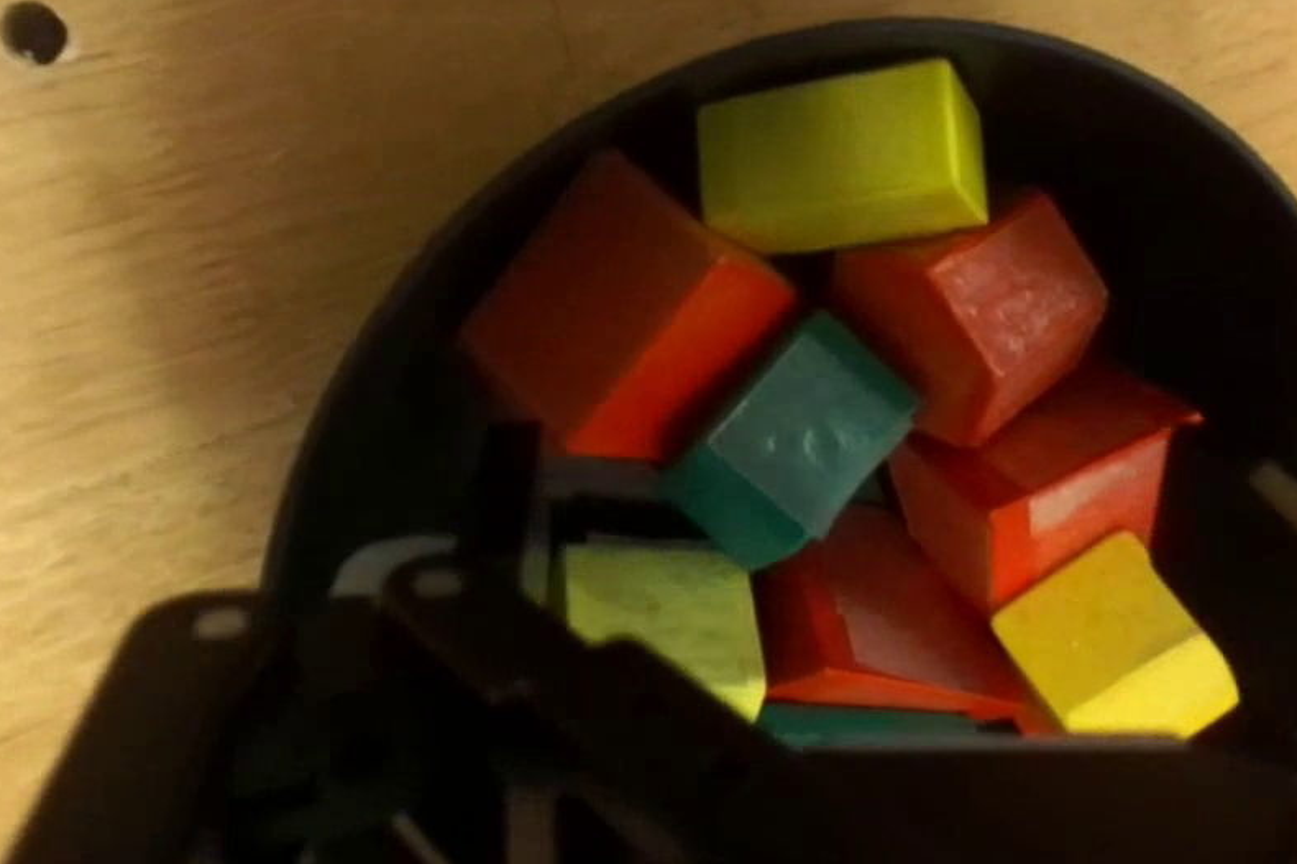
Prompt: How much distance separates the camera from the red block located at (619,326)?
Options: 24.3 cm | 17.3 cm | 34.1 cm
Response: 17.3 cm

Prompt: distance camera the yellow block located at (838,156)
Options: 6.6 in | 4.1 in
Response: 6.6 in

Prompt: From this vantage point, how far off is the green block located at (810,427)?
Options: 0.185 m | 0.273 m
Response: 0.185 m

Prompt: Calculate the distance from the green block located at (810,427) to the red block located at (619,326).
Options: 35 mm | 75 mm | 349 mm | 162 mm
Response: 35 mm

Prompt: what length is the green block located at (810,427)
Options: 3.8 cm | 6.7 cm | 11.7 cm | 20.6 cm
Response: 3.8 cm

